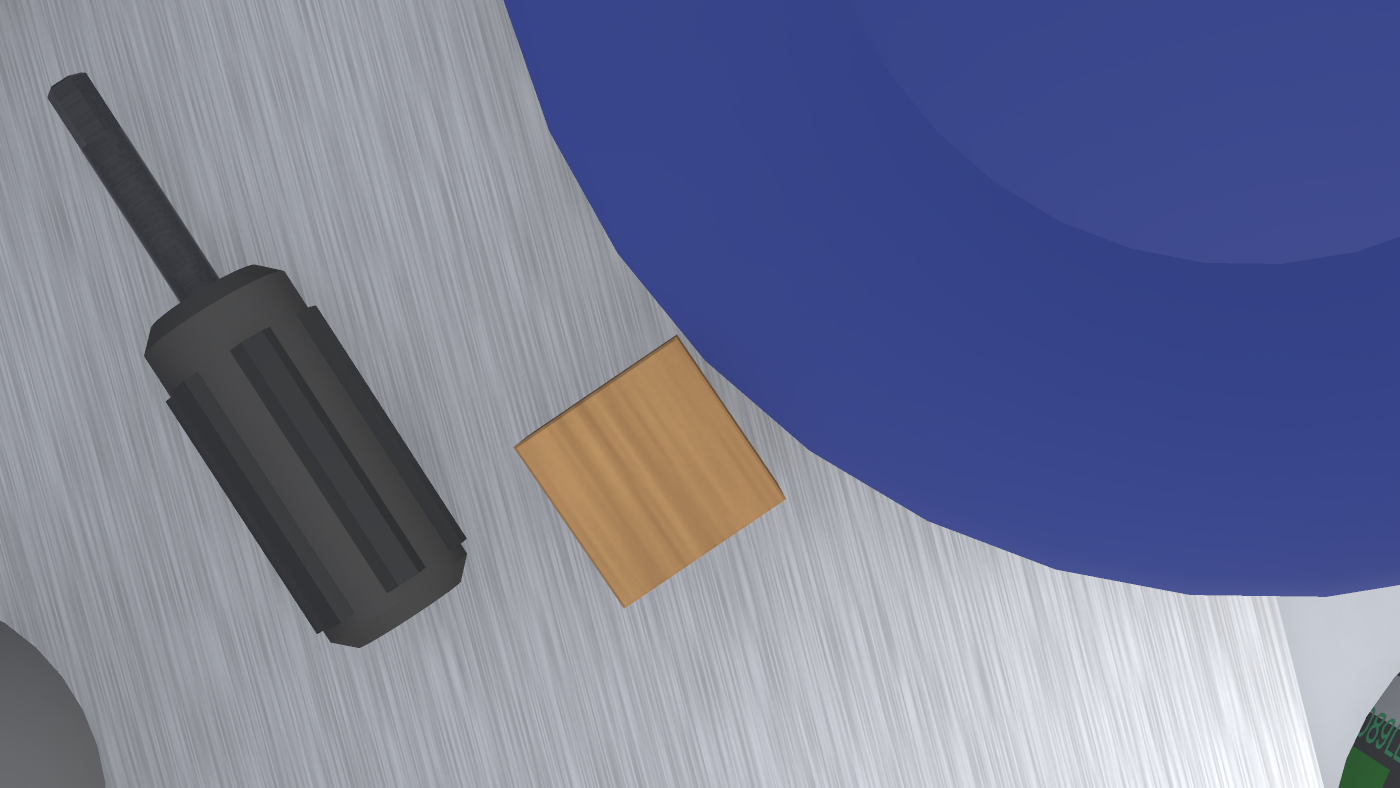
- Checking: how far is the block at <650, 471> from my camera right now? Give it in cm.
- 28.5 centimeters
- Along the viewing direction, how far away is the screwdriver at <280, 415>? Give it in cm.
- 28.7 centimeters
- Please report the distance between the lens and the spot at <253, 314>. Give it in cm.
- 28.8 centimeters
